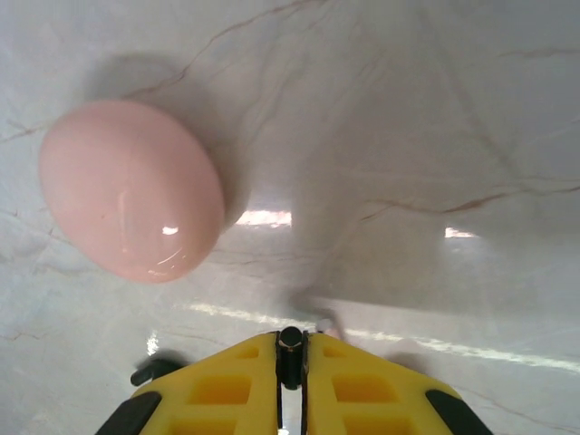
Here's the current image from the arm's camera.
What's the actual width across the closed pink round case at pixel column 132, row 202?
1.9 in

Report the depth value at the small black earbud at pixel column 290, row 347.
3.3 in

